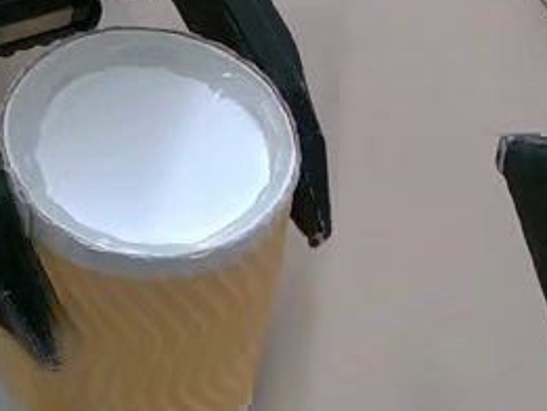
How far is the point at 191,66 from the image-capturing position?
157mm

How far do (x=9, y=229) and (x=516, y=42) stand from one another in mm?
238

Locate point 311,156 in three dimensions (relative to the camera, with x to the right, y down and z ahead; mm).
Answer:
(8, -11, 182)

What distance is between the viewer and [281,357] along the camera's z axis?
21.9 cm

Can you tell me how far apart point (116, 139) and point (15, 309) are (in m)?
0.04

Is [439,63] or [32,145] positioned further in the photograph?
[439,63]

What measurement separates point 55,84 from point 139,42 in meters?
0.02

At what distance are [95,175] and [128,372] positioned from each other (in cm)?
3.8

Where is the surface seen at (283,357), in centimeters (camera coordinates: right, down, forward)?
(0.2, 3.8, 21.9)

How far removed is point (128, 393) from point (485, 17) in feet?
0.75

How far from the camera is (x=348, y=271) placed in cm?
23.9

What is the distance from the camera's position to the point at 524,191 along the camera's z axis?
0.336 feet

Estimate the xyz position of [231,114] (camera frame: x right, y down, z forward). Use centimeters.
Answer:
(-0.8, -1.7, 15.6)

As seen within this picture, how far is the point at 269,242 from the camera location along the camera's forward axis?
151 millimetres

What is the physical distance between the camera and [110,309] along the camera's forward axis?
0.465 feet

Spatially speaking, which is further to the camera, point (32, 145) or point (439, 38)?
point (439, 38)

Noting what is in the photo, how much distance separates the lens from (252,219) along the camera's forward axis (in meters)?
0.14

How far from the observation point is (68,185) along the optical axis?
0.451ft

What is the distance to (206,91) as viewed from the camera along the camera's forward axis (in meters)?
0.16

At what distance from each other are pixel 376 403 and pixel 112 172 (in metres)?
0.11
